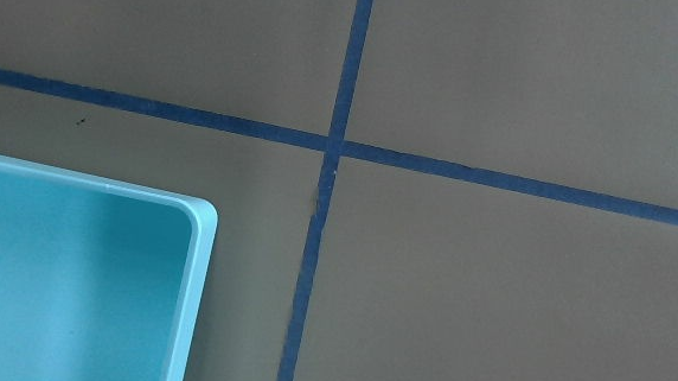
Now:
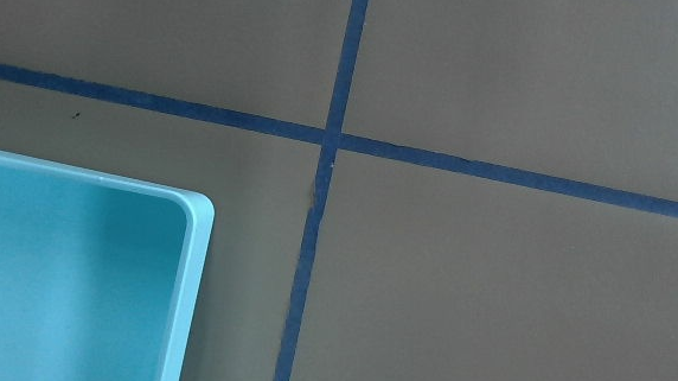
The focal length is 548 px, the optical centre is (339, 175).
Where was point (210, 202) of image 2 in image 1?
[214, 209]
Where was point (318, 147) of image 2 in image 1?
[321, 154]
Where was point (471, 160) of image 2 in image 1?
[473, 168]
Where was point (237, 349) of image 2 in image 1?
[239, 355]
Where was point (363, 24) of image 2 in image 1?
[366, 32]
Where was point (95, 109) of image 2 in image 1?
[99, 115]
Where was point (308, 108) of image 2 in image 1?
[312, 115]
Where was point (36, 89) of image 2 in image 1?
[40, 95]
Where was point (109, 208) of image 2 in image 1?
[113, 214]
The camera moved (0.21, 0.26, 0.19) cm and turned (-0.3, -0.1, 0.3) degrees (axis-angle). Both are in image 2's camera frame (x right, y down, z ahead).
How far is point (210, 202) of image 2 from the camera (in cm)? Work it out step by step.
Same point in image 1: (214, 209)
Lens distortion: small
Corrected for the turn = (214, 209) rotated by (0.3, 0.1, -0.3) degrees = (215, 207)
Parallax in x = 215 - 210 = 5 px, too small to triangulate
Estimated depth ≈ 33.7 cm
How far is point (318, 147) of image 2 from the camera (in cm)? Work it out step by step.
Same point in image 1: (321, 154)
Lens distortion: small
Corrected for the turn = (321, 154) rotated by (0.3, 0.1, -0.3) degrees = (322, 151)
Parallax in x = 322 - 318 = 4 px, too small to triangulate
Estimated depth ≈ 35.5 cm
